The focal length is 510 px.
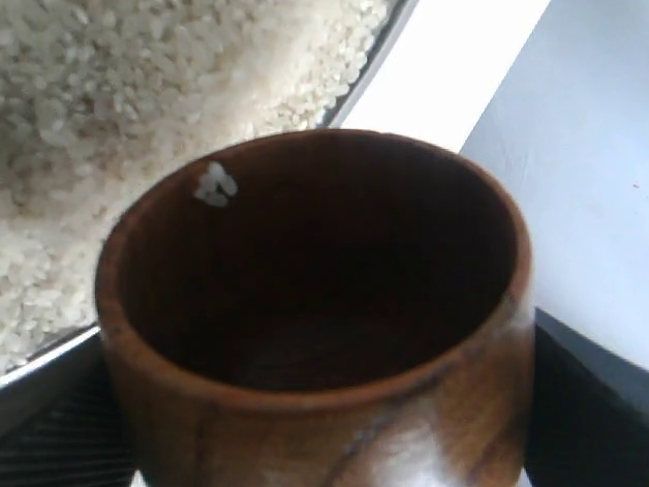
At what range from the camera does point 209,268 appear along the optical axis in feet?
0.358

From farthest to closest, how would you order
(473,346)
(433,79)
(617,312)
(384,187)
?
(617,312) > (433,79) > (384,187) > (473,346)

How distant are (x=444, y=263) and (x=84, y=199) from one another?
8.0 centimetres

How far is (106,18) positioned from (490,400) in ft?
0.310

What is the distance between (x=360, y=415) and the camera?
63 millimetres

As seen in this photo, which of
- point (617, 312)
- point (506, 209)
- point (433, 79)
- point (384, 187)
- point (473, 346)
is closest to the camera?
point (473, 346)

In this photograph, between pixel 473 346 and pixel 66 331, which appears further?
pixel 66 331

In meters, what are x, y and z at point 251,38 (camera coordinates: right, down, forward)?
(-0.017, -0.048, 0.117)

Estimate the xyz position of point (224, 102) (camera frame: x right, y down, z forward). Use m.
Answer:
(-0.025, -0.035, 0.125)

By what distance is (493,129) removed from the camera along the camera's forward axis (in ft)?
2.047

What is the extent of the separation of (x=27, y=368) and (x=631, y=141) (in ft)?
2.038

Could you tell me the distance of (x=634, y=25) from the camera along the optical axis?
537 mm

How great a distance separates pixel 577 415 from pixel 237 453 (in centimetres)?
5.3

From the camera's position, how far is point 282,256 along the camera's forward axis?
119 mm

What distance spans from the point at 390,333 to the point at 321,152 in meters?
0.047

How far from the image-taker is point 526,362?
8.2cm

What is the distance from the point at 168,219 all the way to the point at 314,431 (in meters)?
0.053

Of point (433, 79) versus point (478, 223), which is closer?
point (478, 223)

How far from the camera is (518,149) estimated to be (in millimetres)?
619

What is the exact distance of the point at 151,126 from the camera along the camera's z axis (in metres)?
0.114

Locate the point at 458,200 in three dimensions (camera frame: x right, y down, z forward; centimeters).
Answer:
(2.7, -0.9, 10.2)

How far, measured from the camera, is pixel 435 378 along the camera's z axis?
0.065 metres
